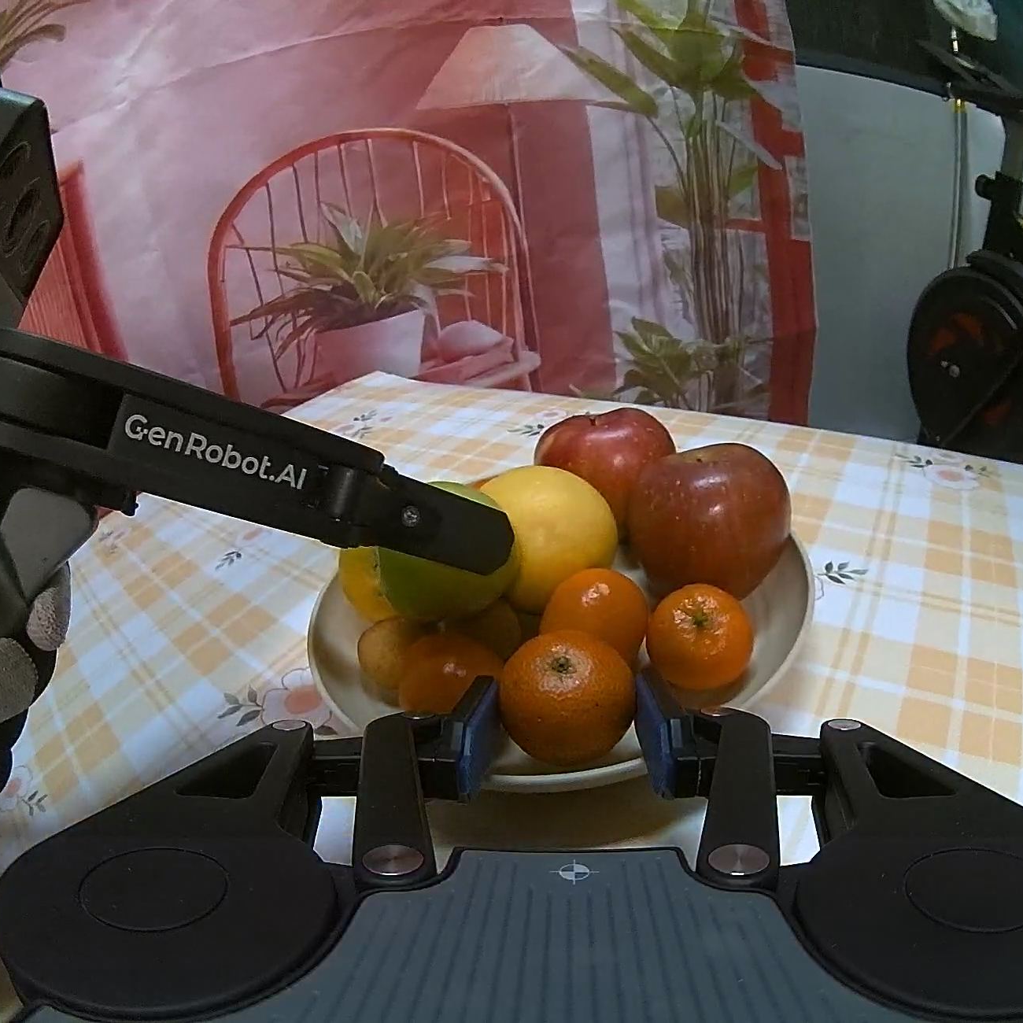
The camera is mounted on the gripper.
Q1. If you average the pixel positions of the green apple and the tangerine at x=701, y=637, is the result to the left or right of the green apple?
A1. right

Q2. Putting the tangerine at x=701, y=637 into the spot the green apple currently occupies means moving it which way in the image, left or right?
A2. left

